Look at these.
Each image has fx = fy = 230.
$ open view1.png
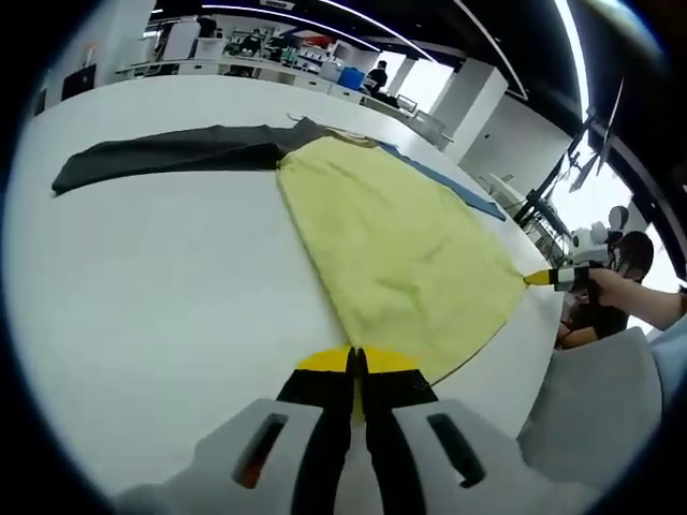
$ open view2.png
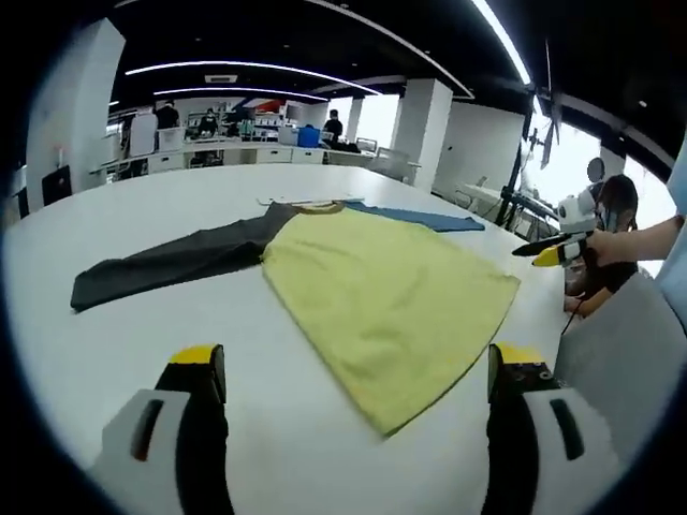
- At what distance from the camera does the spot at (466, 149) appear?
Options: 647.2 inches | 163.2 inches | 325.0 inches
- 163.2 inches
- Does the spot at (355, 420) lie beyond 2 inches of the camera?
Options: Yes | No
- Yes
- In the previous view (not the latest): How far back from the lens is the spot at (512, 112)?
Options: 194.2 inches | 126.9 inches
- 126.9 inches
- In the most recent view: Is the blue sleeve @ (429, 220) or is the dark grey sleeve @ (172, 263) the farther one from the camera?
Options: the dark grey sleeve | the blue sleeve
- the blue sleeve
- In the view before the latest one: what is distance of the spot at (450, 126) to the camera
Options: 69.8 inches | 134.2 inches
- 134.2 inches
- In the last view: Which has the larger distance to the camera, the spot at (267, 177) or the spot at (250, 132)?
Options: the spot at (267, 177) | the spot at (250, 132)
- the spot at (250, 132)
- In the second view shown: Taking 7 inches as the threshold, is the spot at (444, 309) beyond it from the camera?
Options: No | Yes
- Yes
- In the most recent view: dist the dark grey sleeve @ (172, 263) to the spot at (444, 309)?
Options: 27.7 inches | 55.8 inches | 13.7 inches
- 13.7 inches
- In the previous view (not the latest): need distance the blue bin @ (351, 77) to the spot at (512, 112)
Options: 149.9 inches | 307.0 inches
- 149.9 inches
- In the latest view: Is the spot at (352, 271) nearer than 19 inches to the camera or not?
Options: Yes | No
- Yes
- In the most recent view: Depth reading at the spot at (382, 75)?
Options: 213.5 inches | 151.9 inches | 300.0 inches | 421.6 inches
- 151.9 inches
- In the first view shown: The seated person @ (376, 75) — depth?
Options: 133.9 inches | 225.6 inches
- 133.9 inches
